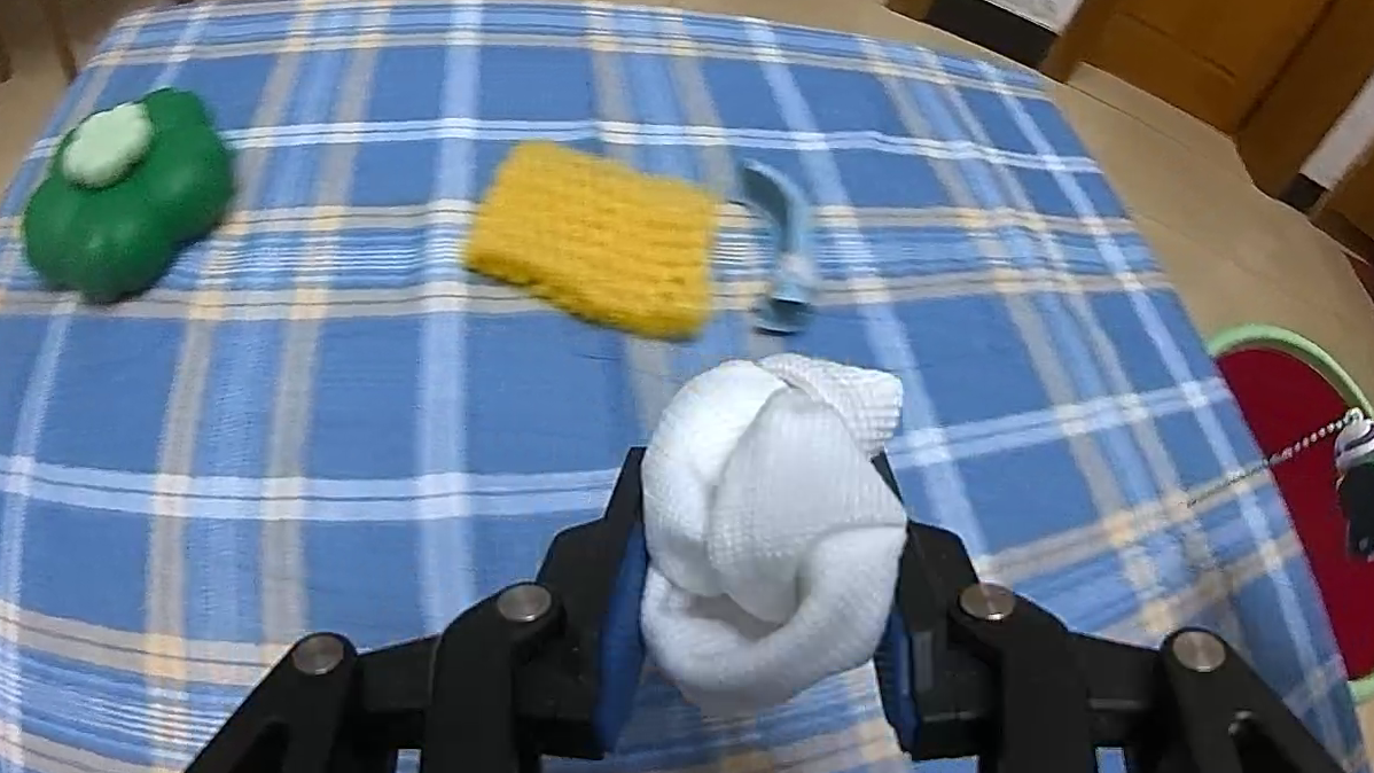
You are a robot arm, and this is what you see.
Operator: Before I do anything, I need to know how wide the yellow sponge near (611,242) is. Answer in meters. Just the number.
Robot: 0.080
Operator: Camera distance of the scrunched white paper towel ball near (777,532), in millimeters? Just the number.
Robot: 84
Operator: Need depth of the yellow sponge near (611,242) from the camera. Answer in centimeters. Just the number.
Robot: 22.6
